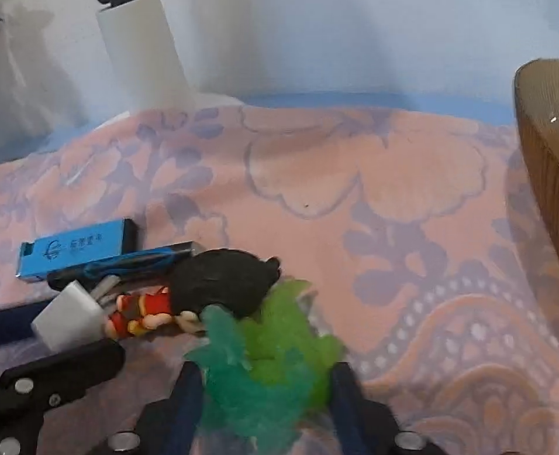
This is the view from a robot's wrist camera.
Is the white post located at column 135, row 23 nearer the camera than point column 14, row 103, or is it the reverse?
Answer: the white post located at column 135, row 23
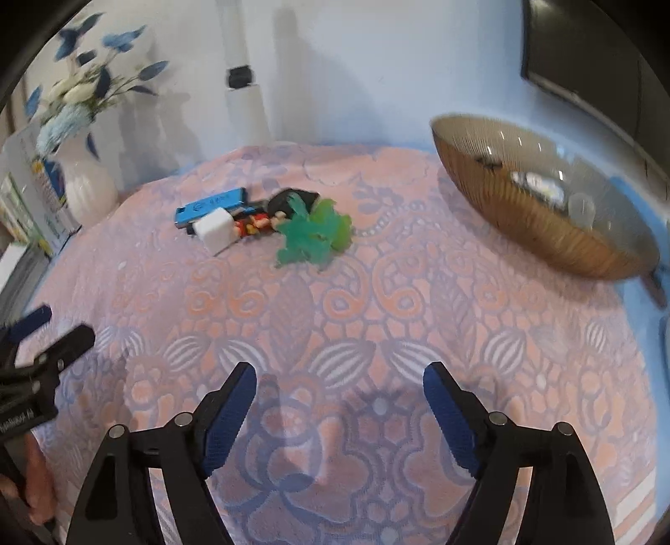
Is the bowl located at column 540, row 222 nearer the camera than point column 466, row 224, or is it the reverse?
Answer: the bowl located at column 540, row 222
